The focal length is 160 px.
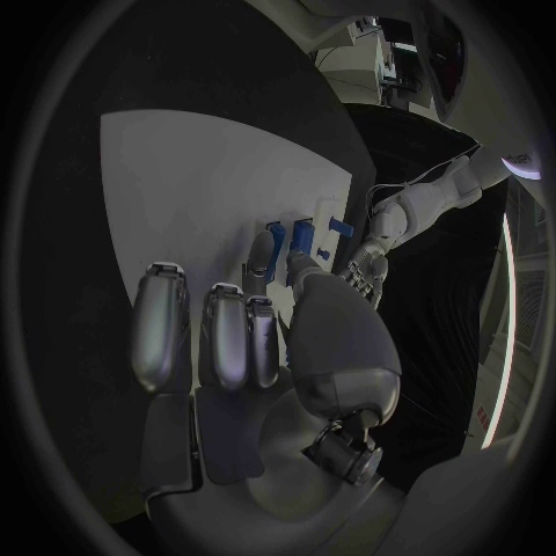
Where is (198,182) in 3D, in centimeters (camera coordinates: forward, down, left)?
(10.0, -5.7, 5.6)

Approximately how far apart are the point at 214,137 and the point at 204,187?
3.2cm

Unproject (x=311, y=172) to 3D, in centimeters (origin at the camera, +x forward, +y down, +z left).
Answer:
(19.9, -12.0, -5.2)

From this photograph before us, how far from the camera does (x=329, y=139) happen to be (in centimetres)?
21.0

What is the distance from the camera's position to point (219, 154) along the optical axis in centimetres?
10.4

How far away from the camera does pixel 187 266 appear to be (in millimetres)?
115

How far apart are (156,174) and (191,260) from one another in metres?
0.060

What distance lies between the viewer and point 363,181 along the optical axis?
0.428 metres

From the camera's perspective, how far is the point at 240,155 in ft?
0.385

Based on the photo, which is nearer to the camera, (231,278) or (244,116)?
(244,116)

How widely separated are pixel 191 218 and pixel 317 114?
20.4 centimetres

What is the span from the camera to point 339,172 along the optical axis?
267 mm

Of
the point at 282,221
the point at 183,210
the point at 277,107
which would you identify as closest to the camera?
the point at 183,210

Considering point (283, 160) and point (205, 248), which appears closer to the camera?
point (205, 248)

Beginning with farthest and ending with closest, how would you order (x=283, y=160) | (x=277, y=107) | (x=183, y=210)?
(x=283, y=160) > (x=277, y=107) > (x=183, y=210)

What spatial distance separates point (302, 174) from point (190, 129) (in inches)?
5.78

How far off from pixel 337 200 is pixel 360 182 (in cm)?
21.6

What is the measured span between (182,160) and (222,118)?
0.138 feet

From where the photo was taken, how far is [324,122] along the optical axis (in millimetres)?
187

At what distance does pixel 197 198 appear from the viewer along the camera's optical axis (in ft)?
0.342

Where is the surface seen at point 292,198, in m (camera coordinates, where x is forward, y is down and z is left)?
(0.189, -0.080, -0.024)

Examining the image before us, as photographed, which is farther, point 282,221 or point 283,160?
point 282,221

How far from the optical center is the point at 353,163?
0.322 m
